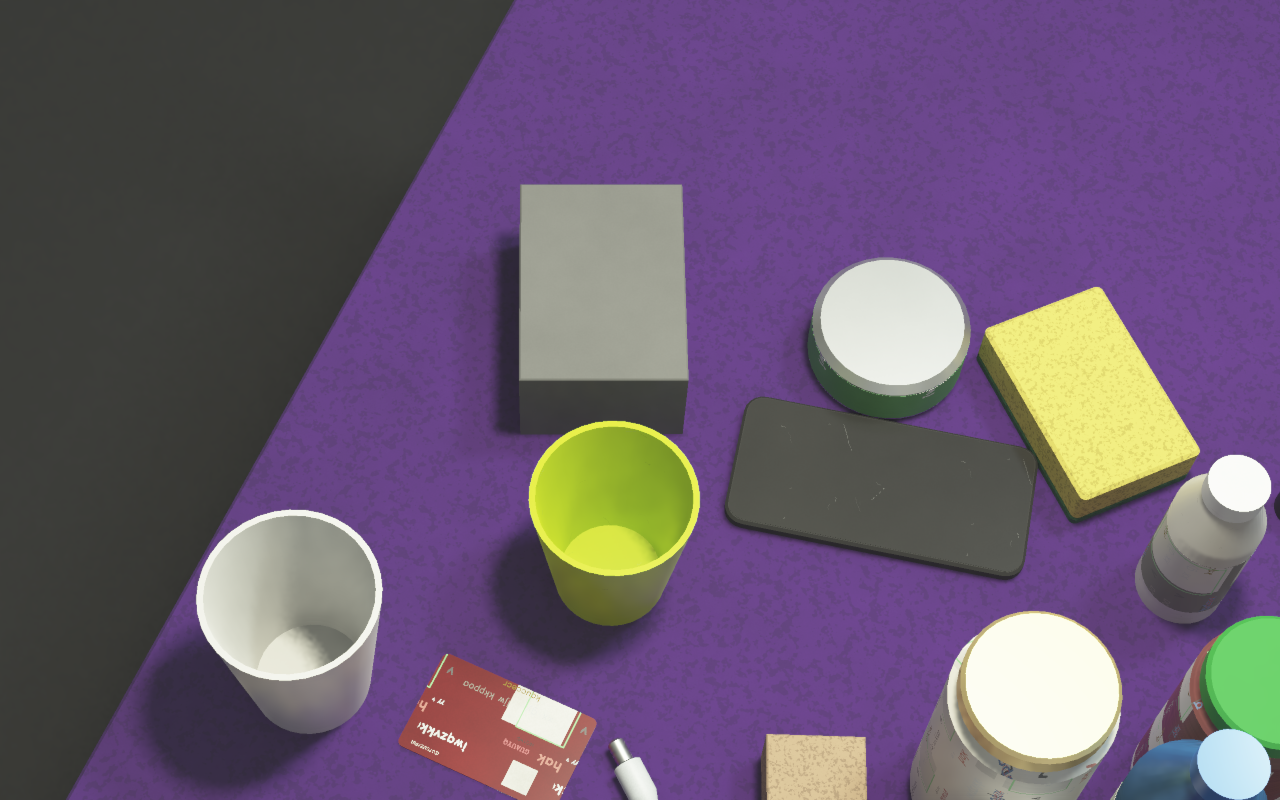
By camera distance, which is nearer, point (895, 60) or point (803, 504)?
point (803, 504)

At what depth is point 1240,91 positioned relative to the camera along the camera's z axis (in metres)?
1.349

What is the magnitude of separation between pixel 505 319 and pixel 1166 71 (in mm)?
421

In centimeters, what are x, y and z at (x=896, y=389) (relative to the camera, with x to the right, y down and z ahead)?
(13.5, -0.6, 121.1)

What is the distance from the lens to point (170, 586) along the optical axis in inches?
84.03

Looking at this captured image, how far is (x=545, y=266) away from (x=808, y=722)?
272 mm

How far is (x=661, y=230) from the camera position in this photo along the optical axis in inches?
47.95

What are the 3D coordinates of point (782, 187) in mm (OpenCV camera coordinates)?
(81, -121, 1307)

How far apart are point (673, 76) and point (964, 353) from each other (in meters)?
0.252

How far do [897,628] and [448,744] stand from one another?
0.778 ft

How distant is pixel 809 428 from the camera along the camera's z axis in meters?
1.227

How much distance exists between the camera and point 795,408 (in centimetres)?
123.3

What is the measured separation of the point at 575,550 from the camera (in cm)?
119.4

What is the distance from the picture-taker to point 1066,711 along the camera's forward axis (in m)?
1.009

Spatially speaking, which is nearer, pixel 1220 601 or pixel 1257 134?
pixel 1220 601

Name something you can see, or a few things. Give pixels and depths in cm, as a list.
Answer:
- jar [1021, 714]: 100.8 cm
- card [497, 731]: 115.1 cm

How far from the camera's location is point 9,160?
234.5 centimetres

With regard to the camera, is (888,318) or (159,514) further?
(159,514)
